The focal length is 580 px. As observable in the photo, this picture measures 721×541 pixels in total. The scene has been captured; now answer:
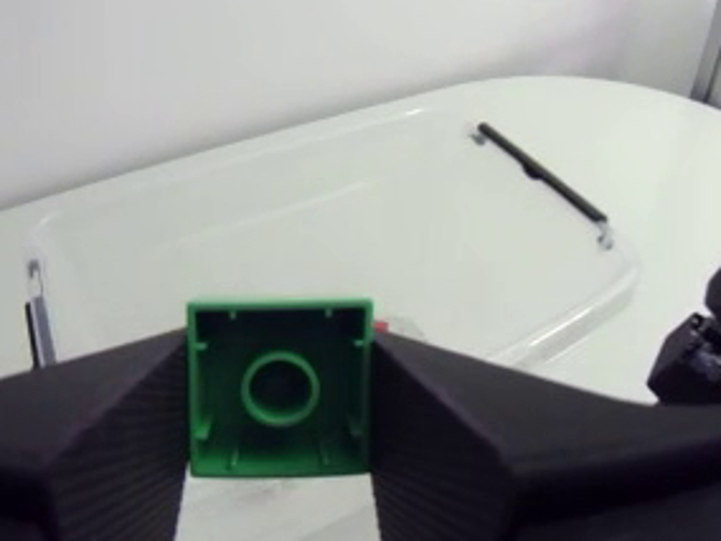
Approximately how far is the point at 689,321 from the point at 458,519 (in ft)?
0.893

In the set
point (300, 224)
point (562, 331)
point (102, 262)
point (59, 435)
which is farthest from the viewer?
point (300, 224)

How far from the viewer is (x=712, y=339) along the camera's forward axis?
25.2cm

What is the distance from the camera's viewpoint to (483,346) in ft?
1.488

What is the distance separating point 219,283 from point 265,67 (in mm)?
357

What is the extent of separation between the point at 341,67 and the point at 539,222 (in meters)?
0.435

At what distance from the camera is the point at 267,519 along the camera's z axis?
346 mm

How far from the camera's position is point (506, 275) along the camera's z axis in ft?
1.234

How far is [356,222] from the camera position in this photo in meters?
0.396

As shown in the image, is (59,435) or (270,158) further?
(270,158)

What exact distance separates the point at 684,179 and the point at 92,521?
759 mm

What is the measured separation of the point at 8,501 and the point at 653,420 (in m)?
0.061

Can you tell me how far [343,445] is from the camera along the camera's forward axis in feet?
0.339

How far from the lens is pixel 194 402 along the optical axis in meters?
0.096

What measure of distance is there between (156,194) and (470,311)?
27.4 centimetres

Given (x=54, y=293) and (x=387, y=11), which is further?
(x=387, y=11)

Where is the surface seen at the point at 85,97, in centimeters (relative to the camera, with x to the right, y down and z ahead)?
(-28.3, -17.4, 52.4)

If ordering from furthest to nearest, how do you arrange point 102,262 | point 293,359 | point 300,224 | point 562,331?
point 300,224 → point 102,262 → point 562,331 → point 293,359

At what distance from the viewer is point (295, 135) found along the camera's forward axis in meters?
0.663

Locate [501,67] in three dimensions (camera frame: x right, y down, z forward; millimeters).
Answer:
(227, -308, 841)

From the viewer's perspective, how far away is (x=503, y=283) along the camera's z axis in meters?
0.381

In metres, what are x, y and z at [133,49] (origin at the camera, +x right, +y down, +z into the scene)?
(-0.229, -0.222, 0.519)
